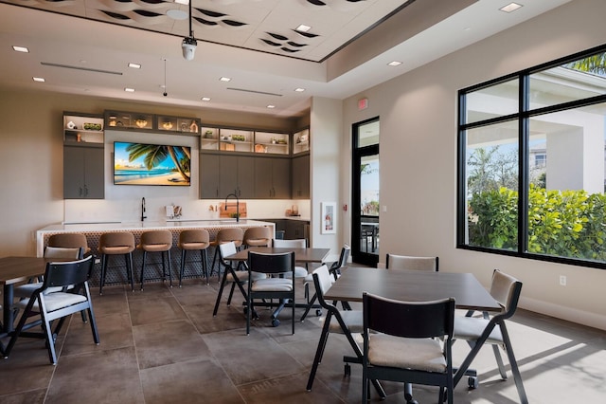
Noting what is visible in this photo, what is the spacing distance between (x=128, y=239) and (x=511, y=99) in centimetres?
574

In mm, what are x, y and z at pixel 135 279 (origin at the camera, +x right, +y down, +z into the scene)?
(-2696, 1245, 6141)

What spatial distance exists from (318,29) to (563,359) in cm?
460

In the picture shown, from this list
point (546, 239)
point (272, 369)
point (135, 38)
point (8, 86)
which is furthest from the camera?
point (8, 86)

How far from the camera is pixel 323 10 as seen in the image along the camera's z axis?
15.1 ft

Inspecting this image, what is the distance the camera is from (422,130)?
6340 mm

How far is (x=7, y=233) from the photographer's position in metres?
7.68

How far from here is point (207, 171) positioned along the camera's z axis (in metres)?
9.19

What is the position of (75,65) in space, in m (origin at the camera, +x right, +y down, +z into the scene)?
(-3.70, -2.21, 6.19)

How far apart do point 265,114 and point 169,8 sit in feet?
18.1

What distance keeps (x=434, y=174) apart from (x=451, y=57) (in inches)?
70.4

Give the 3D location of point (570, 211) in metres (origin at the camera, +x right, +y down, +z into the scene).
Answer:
(3.13, 0.12, 4.45)

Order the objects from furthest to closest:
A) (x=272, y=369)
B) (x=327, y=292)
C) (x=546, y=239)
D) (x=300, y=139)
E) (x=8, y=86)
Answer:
1. (x=300, y=139)
2. (x=8, y=86)
3. (x=546, y=239)
4. (x=272, y=369)
5. (x=327, y=292)

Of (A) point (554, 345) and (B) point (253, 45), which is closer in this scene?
(A) point (554, 345)

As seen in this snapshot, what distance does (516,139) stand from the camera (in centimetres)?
507

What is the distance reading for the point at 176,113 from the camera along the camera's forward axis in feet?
30.1

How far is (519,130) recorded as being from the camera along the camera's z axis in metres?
4.95

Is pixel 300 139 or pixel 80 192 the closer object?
pixel 80 192

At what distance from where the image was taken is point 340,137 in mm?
8391

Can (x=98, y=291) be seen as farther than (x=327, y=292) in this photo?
Yes

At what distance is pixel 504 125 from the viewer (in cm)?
523

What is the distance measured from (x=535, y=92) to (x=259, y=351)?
14.7 ft

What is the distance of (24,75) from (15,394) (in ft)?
19.9
